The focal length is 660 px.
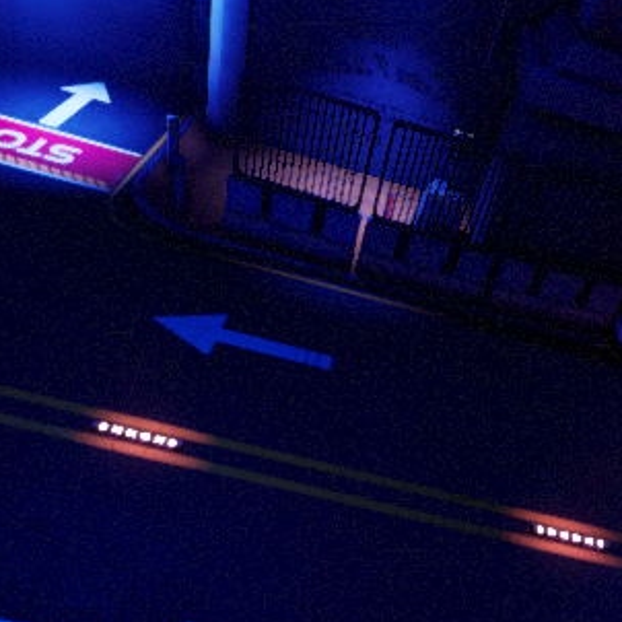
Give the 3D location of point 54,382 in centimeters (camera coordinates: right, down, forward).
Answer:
(-352, 109, 971)

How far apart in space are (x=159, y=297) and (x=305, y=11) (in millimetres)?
7218

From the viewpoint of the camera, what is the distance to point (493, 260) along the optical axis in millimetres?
12484

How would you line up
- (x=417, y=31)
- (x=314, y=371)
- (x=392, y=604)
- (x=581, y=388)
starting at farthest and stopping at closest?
(x=417, y=31)
(x=581, y=388)
(x=314, y=371)
(x=392, y=604)

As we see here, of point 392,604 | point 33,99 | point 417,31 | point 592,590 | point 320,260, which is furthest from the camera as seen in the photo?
point 33,99

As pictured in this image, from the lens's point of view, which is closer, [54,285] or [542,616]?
[542,616]

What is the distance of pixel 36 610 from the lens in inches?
271

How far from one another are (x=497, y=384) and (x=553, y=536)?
129 inches

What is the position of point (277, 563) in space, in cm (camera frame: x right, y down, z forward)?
(-42, 311, 774)

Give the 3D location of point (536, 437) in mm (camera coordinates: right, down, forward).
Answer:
(3743, 2099, 10355)

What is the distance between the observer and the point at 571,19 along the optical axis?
499 inches

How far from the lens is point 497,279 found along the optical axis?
1272 cm

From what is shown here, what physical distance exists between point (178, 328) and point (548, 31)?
28.5 ft

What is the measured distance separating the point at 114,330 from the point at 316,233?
14.1 ft

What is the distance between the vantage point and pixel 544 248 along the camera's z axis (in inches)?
515

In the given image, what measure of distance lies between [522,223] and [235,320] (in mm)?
5429

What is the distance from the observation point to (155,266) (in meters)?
12.4

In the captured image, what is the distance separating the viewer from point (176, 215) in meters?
13.6

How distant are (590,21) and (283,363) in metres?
7.46

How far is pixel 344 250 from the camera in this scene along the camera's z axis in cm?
1304

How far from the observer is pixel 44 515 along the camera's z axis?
7.88 m

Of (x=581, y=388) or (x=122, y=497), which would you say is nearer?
(x=122, y=497)

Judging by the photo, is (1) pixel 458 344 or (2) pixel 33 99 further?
(2) pixel 33 99
